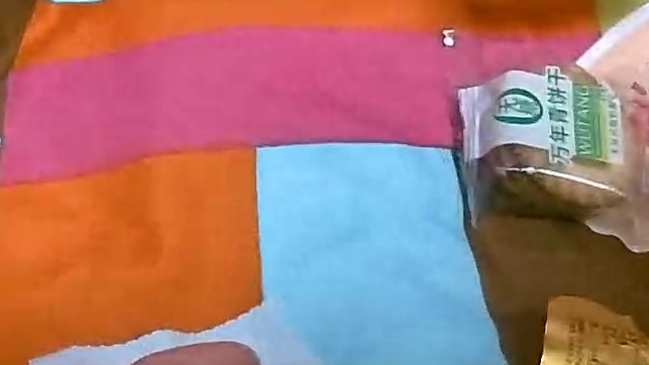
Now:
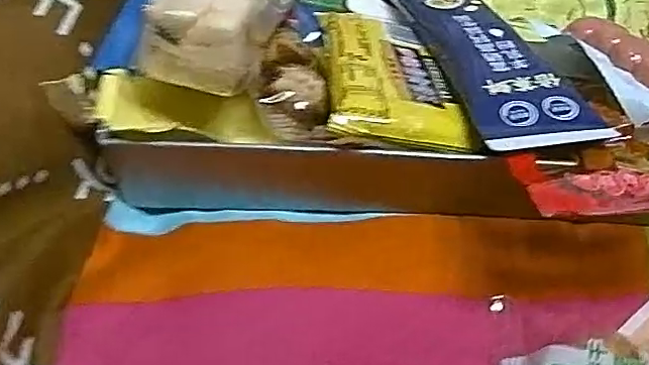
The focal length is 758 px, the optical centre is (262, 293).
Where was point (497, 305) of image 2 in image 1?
[448, 39]
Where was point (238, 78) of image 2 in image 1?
out of view
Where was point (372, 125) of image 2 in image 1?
out of view
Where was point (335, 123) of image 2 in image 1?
out of view
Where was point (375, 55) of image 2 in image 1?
out of view
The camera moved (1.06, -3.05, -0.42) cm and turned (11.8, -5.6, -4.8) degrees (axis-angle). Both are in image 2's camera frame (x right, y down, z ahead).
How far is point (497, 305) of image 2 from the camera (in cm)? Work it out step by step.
Match in image 1: (448, 39)
Lens distortion: too large to triangulate
Depth by eye: about 23.4 cm
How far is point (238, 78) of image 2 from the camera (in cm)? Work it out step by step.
Match in image 1: out of view, so can't triangulate
Depth by eye: about 24.4 cm
